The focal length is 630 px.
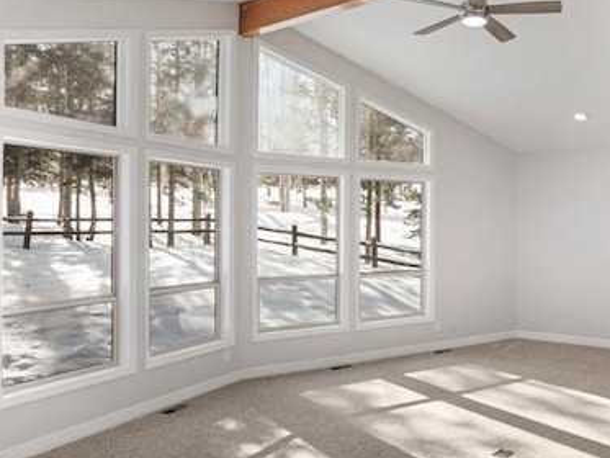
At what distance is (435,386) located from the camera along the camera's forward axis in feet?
19.1

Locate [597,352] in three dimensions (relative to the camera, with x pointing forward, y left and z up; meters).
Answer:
(7.26, -3.52, -1.48)

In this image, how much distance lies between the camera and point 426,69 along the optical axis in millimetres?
6704

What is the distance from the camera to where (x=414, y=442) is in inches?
170

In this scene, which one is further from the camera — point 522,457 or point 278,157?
point 278,157

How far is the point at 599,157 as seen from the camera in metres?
7.74

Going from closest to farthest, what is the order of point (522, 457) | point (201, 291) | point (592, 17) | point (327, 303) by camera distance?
point (522, 457) < point (592, 17) < point (201, 291) < point (327, 303)

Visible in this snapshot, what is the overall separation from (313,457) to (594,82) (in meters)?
4.48

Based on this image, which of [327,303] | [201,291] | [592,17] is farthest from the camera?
[327,303]

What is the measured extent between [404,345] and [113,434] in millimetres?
3729

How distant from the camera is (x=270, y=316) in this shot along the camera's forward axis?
21.5 ft

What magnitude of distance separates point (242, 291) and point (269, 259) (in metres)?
0.54

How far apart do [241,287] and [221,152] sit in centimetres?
127

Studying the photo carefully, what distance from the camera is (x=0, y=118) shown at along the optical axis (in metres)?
4.12

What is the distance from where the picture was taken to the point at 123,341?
5031 millimetres

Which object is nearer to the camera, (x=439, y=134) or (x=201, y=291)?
(x=201, y=291)

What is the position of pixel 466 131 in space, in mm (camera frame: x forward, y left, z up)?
(7969, -2066, 1234)

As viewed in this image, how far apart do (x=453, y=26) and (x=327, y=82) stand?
5.62 ft

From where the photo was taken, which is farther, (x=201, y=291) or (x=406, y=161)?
(x=406, y=161)

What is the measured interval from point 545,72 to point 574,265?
9.70ft

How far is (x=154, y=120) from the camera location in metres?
5.36

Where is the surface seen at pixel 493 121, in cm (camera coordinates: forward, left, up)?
(766, -231, 131)

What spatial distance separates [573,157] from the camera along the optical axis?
798cm
